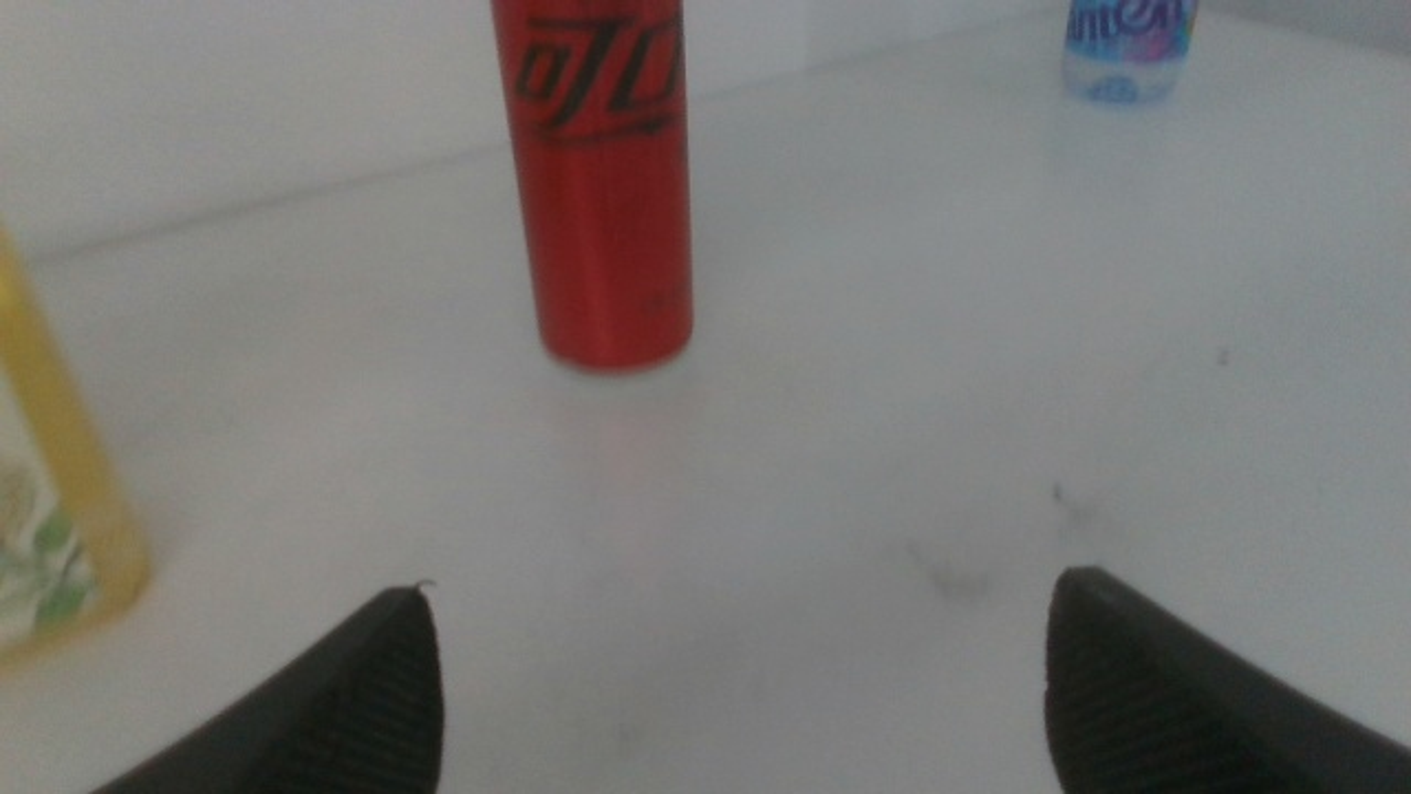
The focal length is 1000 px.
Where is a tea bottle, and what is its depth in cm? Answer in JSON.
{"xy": [47, 530], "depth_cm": 24.9}
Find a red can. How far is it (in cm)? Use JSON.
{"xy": [600, 179], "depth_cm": 29.9}
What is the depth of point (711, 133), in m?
0.538
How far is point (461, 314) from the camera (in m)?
0.391
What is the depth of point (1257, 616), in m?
0.251
